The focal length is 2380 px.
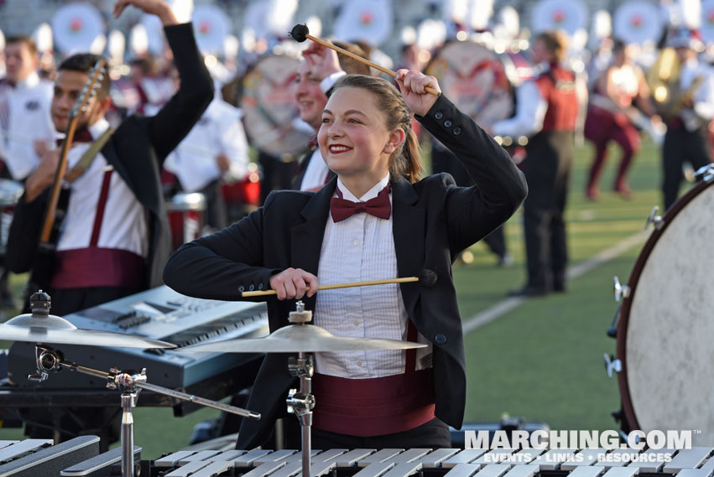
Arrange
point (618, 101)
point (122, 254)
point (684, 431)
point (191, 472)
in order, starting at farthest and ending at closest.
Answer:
point (618, 101) > point (122, 254) > point (684, 431) > point (191, 472)

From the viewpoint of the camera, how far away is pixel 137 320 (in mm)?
7934

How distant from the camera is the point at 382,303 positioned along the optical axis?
6.33m

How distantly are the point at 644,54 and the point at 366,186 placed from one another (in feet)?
156

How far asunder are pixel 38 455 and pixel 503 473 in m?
1.18

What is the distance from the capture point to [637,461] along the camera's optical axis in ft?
18.5

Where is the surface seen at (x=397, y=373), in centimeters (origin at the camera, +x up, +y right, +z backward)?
(-36, 11, -633)

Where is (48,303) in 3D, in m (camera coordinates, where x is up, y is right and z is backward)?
(-0.16, -0.74, -5.74)

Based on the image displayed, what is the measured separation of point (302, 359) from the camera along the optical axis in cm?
537

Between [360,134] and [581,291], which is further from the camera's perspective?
[581,291]

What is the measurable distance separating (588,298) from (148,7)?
9.31m

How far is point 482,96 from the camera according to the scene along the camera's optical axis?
1852 centimetres

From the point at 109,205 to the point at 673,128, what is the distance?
12.3 meters

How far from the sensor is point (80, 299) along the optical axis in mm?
9203

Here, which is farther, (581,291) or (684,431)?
(581,291)

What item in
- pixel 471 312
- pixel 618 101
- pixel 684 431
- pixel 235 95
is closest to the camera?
pixel 684 431

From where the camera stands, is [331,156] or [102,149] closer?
[331,156]

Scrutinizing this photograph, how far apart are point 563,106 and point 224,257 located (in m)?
12.1

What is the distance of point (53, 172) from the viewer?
9.15 m

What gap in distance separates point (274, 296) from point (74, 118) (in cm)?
278

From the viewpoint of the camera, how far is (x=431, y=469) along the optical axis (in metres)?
5.73

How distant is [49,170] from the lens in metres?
9.18

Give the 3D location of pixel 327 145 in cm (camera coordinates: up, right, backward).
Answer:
(25, -8, -630)
